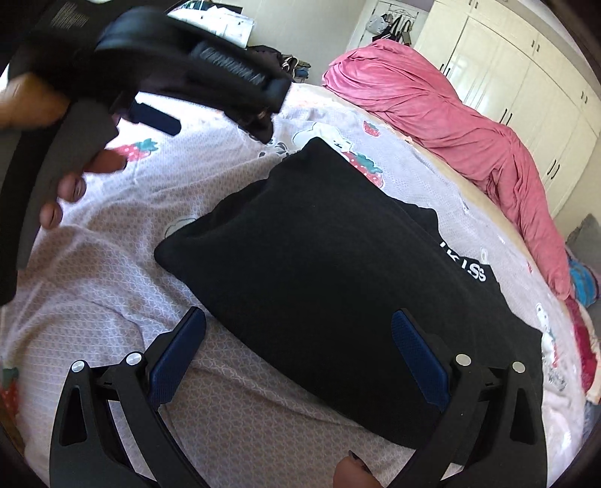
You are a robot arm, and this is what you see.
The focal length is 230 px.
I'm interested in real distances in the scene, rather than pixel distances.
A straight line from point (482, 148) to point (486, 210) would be 16in long.
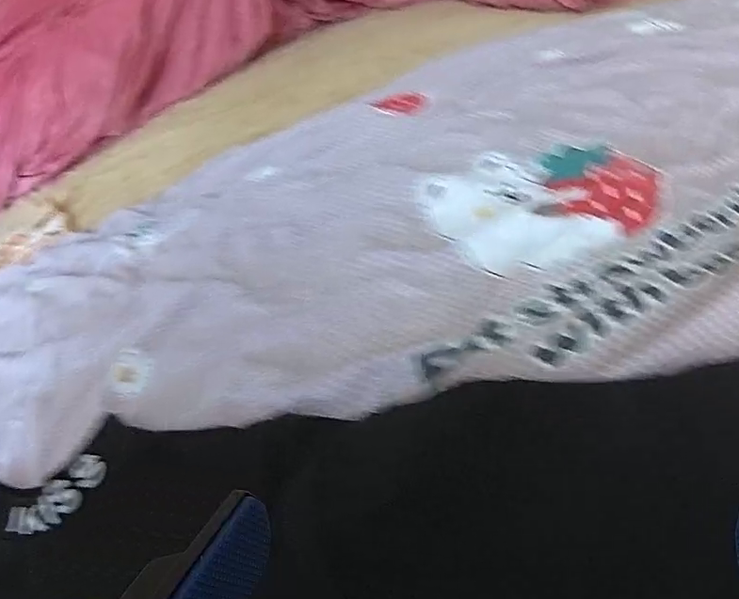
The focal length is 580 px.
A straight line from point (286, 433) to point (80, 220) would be 23in long.
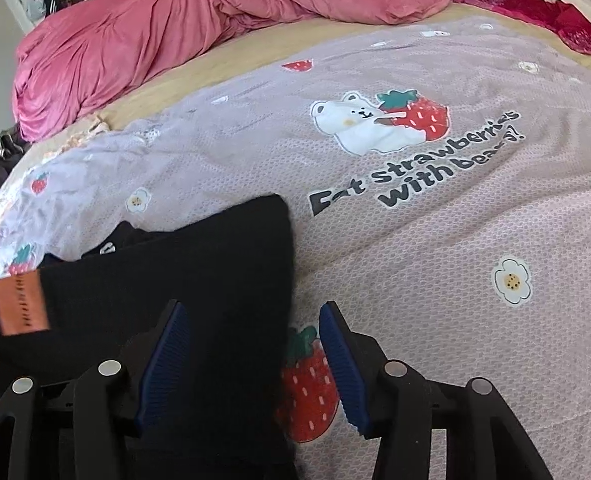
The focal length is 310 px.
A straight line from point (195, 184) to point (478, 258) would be 11in long.
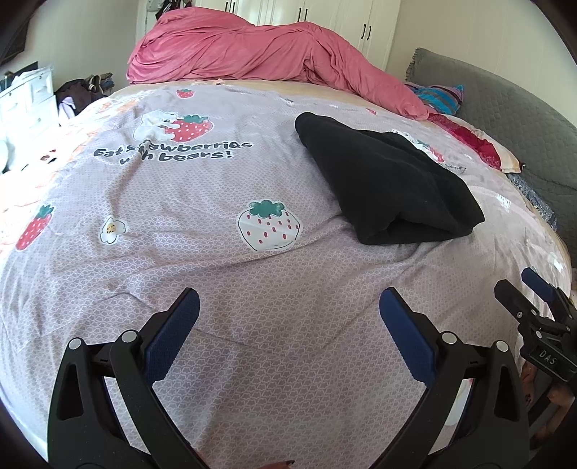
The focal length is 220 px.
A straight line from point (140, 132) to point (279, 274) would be 14in long.
